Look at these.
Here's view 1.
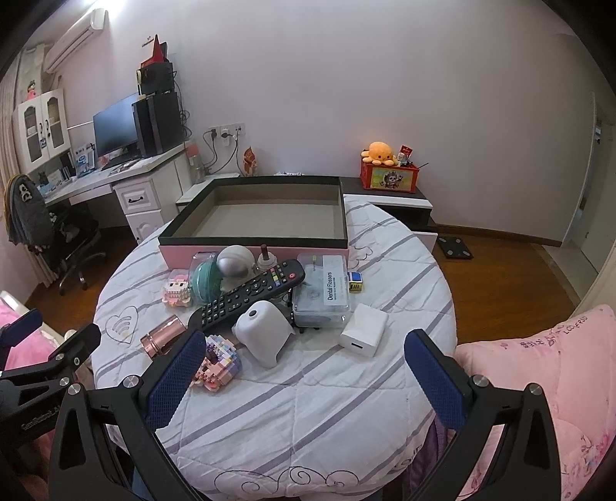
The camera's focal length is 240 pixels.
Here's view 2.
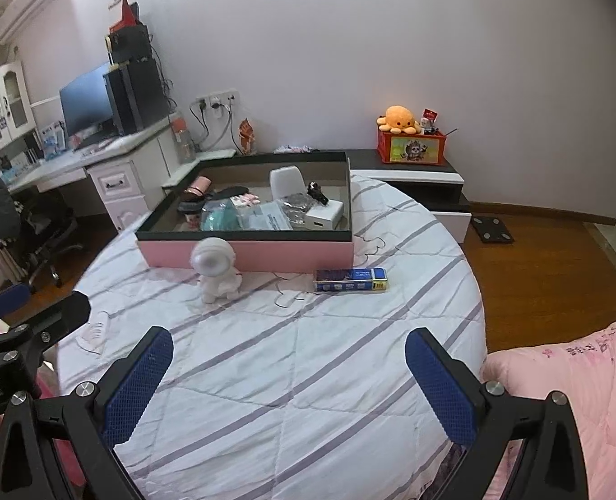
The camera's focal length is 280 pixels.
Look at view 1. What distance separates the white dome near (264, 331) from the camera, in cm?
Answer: 21.5 cm
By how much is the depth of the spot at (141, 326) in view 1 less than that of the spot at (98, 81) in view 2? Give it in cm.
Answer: 78.9 cm
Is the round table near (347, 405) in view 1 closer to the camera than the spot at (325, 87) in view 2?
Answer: yes
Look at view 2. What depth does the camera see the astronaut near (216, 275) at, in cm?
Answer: 28.1 cm
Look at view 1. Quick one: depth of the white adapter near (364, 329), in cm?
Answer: 23.3 cm
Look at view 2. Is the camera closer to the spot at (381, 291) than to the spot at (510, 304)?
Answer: yes
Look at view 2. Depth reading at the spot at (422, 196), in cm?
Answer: 122.9 cm
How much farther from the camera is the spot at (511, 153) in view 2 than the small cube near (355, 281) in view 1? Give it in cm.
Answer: 105.1 cm
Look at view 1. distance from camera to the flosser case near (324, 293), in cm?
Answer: 24.7 cm
